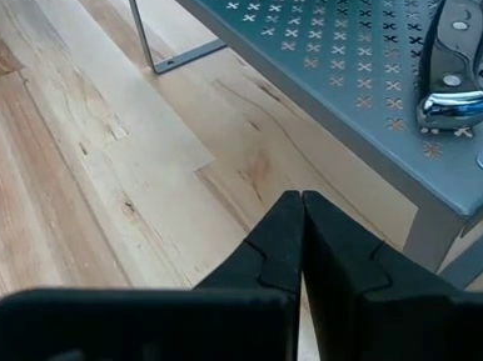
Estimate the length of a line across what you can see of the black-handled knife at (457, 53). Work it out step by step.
Physical span ≈ 2.2 cm
Edges: (422, 53), (482, 53)
Apparent span = 482 - 422 = 60 px
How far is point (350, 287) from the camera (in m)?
0.062
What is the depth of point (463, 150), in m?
0.135
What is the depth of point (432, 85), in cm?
14.0
